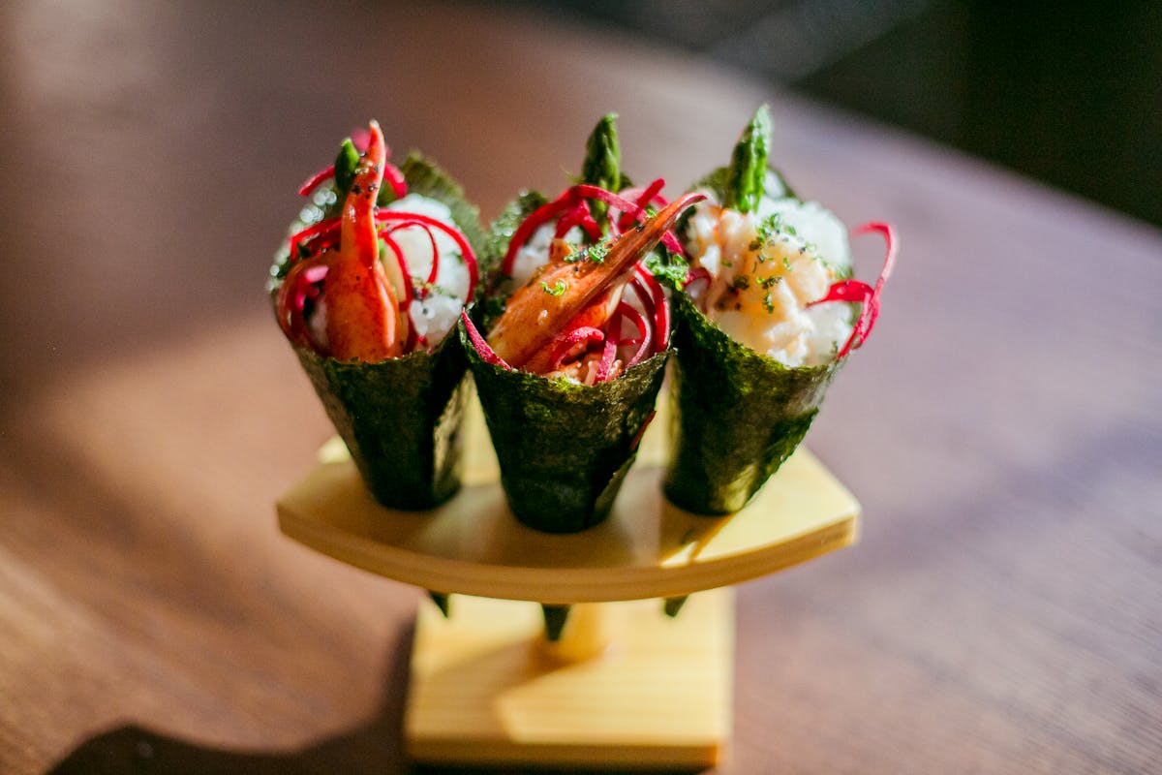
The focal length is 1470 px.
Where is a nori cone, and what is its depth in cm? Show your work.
Location: (562, 414)
Endpoints: (562, 532), (603, 117)
Apparent size = sqrt((603 - 562)^2 + (532 - 117)^2) = 417 px
Real size ≈ 10.4 cm
Depth = focal length * real size / apparent size = 1470 * 10.4 / 417 = 36.7 cm
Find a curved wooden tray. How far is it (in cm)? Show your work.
Location: (570, 560)
Endpoints: (283, 528), (854, 537)
Apparent size = sqrt((854 - 283)^2 + (537 - 528)^2) = 571 px
Real size ≈ 15.1 cm
Depth = focal length * real size / apparent size = 1470 * 15.1 / 571 = 38.9 cm
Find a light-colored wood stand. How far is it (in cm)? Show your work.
Location: (608, 627)
Endpoints: (283, 529), (849, 542)
Apparent size = sqrt((849 - 283)^2 + (542 - 529)^2) = 566 px
Real size ≈ 16.2 cm
Depth = focal length * real size / apparent size = 1470 * 16.2 / 566 = 42.1 cm
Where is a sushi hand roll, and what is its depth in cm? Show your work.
Location: (571, 339)
Endpoints: (547, 531), (606, 116)
Apparent size = sqrt((606 - 547)^2 + (531 - 116)^2) = 419 px
Real size ≈ 10.4 cm
Depth = focal length * real size / apparent size = 1470 * 10.4 / 419 = 36.5 cm
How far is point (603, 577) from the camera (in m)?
0.38
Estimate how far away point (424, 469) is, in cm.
38.3
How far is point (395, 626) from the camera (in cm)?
45.6
